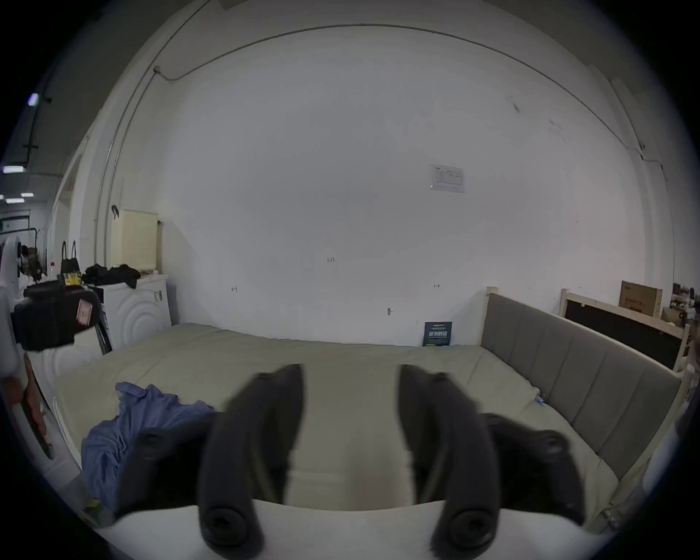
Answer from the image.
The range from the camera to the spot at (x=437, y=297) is 1.126 m.
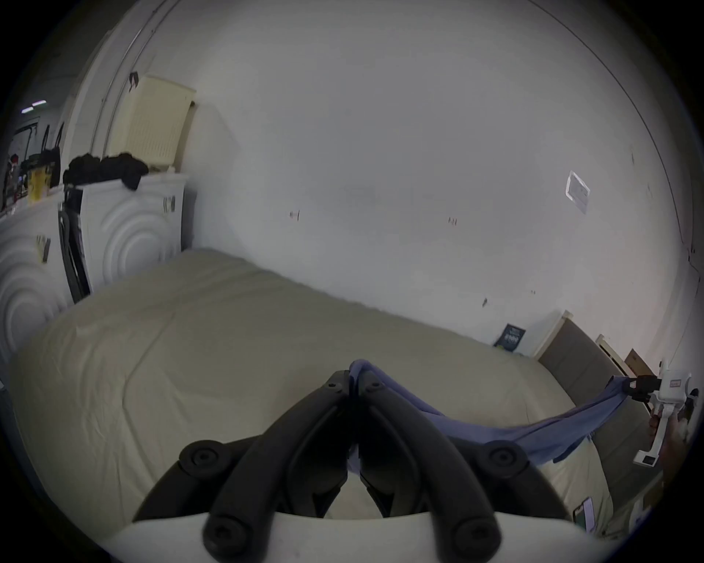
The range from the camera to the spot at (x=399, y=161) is 0.720 m.
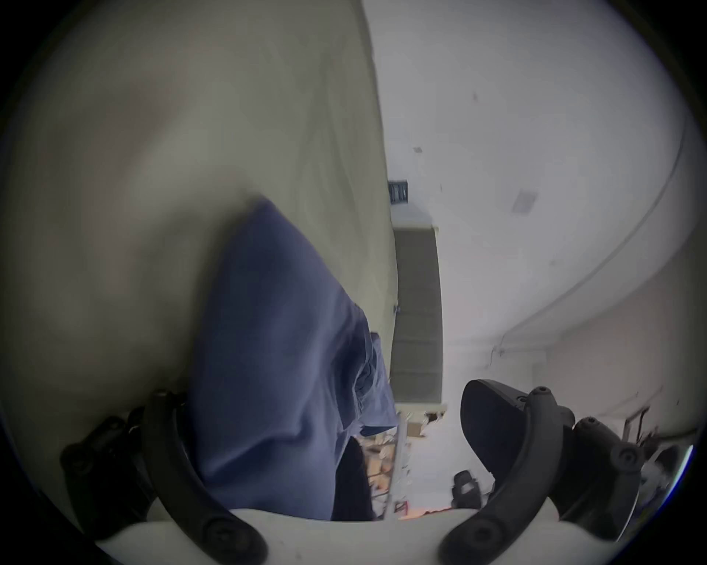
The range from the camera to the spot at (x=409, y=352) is 1.003 m.
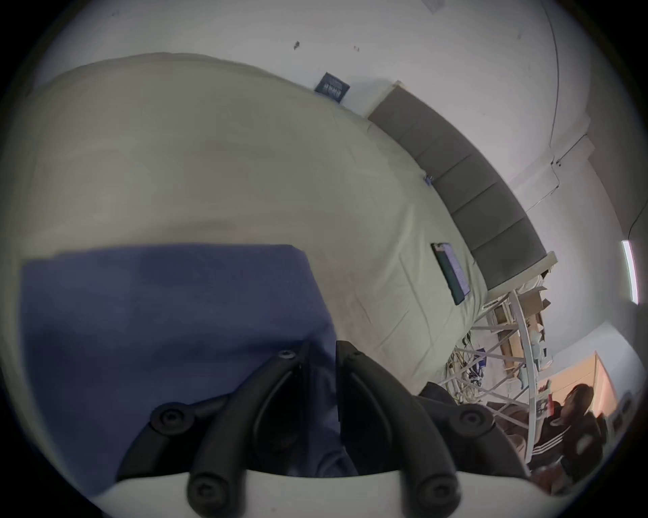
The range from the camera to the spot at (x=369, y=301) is 0.202 m.
